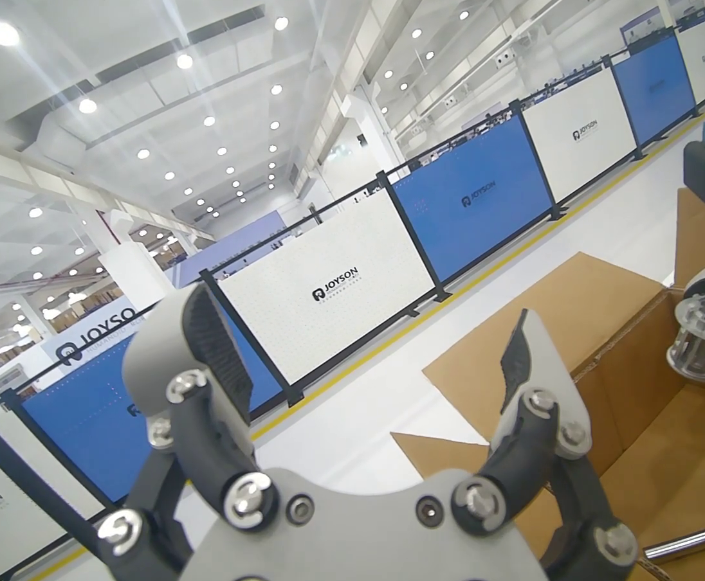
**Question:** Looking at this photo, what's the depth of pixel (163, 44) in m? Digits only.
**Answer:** 7.12

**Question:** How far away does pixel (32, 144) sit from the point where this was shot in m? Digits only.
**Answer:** 7.32

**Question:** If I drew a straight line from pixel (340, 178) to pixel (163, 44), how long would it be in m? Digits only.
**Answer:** 6.53

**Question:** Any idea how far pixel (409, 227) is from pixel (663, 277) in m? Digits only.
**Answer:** 1.62

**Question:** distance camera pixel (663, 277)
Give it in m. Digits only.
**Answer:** 1.40

